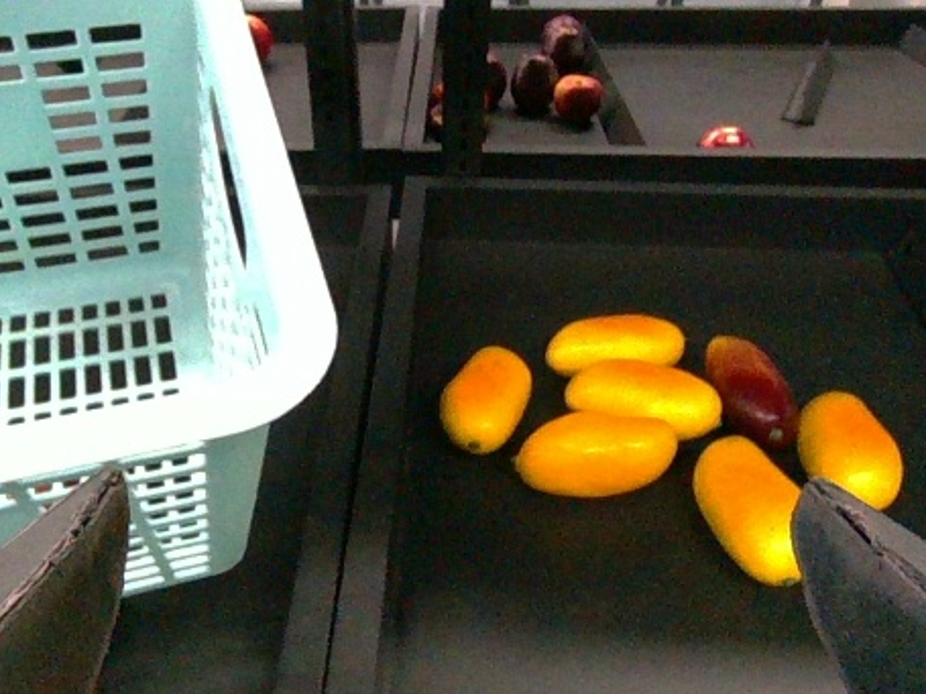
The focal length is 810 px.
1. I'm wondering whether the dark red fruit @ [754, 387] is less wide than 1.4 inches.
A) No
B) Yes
A
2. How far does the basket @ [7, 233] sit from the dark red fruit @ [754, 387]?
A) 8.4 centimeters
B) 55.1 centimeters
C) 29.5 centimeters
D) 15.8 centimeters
B
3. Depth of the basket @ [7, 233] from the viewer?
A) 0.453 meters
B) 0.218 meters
A
